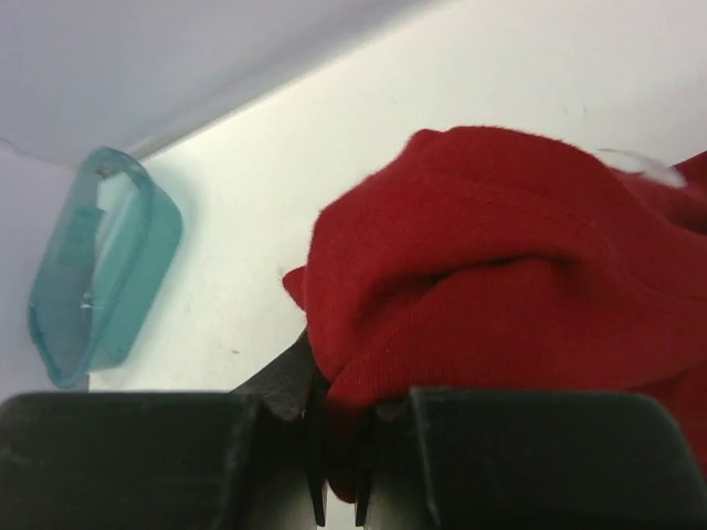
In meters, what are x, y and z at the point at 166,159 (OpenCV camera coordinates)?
(-0.318, -0.179, 0.745)

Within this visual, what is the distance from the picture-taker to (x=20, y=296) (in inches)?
30.35

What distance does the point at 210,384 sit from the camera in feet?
1.955

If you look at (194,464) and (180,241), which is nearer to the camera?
(194,464)

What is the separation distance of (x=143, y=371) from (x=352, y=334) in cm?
70.5

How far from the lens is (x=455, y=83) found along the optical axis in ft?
1.471

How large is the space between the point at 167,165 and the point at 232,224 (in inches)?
8.70

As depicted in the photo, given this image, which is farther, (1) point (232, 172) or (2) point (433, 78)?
(1) point (232, 172)

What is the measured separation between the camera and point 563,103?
38.3cm

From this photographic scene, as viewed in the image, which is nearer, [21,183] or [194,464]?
[194,464]

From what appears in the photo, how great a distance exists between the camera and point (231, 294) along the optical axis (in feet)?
1.962

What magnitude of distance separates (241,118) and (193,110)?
0.109m

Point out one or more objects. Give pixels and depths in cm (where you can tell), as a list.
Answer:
- red t-shirt (508, 287)
- teal tub (101, 266): 81.6 cm

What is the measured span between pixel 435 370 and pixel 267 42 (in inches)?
22.55

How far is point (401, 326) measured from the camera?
88mm

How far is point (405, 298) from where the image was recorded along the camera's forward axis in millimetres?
96

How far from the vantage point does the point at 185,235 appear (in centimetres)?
67.9

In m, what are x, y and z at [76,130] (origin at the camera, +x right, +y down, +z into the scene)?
(-0.474, -0.229, 0.743)
